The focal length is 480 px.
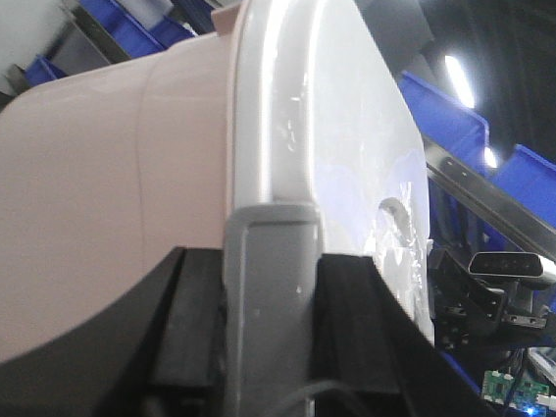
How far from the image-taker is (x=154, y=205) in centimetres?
16.6

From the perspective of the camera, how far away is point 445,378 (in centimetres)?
7.8

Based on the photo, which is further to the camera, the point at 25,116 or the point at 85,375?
the point at 25,116

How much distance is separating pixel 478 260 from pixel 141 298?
40.7 centimetres

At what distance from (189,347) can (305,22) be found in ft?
0.312

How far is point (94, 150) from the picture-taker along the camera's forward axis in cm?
18.4

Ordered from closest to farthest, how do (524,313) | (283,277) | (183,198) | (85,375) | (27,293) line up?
(85,375) < (283,277) < (183,198) < (27,293) < (524,313)

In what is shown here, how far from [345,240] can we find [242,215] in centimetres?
5.9

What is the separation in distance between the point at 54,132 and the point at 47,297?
67mm

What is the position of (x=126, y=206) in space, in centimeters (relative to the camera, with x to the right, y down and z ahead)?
(-5.5, -0.1, 17.3)

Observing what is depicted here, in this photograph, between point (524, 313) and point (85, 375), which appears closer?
point (85, 375)

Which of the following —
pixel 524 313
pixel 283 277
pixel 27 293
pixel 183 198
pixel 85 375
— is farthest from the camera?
pixel 524 313

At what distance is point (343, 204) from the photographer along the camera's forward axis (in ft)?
0.510

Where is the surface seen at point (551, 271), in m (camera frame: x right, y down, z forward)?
(0.222, 0.051, 0.413)

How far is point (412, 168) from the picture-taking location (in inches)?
10.50

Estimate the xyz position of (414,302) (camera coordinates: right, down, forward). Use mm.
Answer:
(70, 49, 260)

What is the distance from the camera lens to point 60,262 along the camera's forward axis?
192 mm

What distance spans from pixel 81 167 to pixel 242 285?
11.5 cm

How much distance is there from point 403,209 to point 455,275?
0.739 feet

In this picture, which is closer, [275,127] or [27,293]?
[275,127]

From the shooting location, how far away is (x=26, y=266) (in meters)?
0.201

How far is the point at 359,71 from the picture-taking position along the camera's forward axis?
7.05 inches

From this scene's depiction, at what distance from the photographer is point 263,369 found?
0.325 feet
